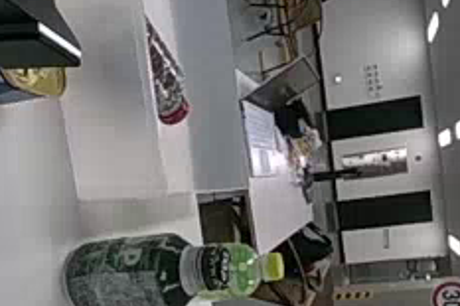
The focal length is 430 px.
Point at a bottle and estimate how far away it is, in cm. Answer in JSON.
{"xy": [131, 275], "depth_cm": 34.9}
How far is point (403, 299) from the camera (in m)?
5.496
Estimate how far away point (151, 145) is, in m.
0.370
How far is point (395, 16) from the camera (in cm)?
625.2
